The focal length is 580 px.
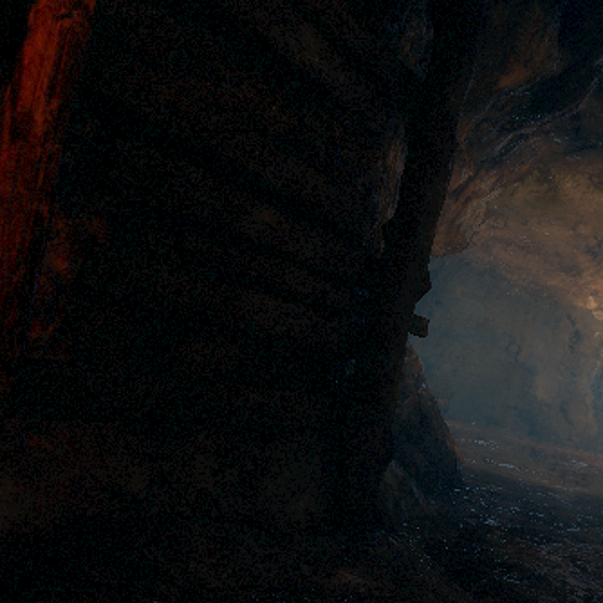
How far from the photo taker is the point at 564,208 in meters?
9.93

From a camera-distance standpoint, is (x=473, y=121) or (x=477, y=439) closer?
(x=473, y=121)

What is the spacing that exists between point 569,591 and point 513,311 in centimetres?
1746

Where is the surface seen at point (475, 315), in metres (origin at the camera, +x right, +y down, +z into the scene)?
(6.52, 0.54, 21.09)

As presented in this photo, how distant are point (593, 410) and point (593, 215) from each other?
494 inches

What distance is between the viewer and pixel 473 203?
8.92m

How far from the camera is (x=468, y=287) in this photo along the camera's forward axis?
20.5 meters

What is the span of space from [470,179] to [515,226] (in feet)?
12.8

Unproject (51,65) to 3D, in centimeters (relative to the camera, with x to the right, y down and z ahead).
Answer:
(-88, -82, 218)

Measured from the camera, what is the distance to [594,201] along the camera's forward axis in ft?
30.9

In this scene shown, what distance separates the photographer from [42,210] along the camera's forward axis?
2188mm

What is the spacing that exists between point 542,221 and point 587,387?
1230 centimetres

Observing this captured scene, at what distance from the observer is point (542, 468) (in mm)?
10641

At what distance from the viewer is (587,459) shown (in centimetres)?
1439

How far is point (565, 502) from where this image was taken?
7527mm

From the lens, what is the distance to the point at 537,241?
39.8 ft

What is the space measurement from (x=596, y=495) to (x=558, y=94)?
20.1 feet

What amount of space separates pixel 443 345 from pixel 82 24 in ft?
66.1

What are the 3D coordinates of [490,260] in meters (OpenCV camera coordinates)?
(5.56, -1.16, 16.69)
